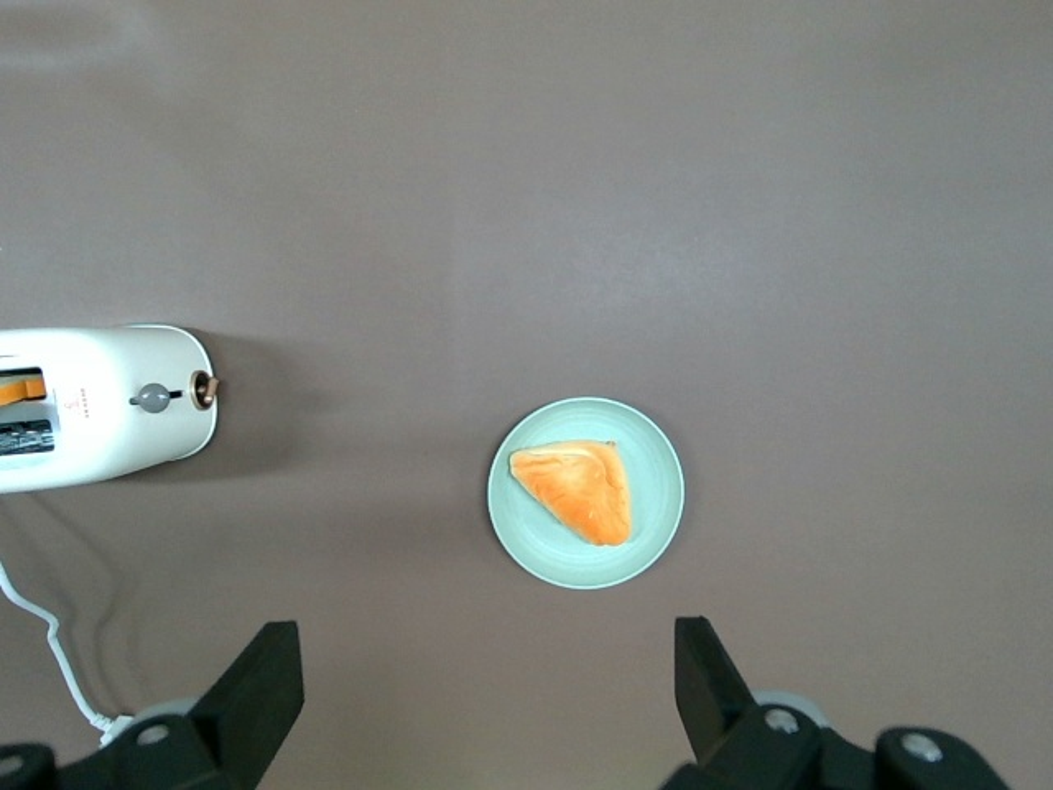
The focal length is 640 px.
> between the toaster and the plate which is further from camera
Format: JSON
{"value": "plate"}
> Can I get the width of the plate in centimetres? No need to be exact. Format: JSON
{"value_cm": 20}
